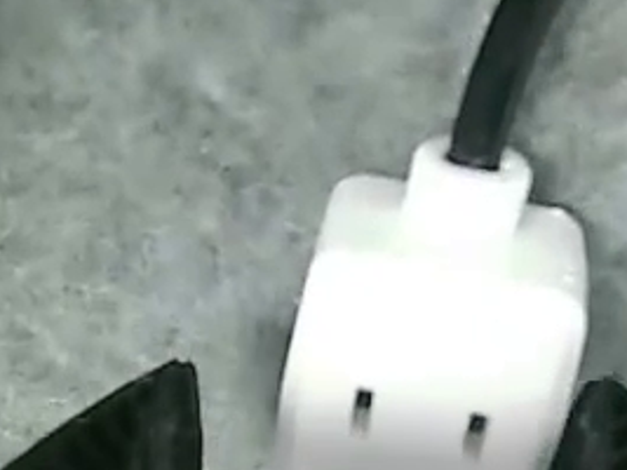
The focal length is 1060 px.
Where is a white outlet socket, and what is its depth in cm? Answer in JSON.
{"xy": [430, 353], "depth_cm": 12.8}
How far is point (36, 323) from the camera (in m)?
0.156
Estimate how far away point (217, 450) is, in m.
0.165
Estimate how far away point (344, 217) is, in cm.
12.9
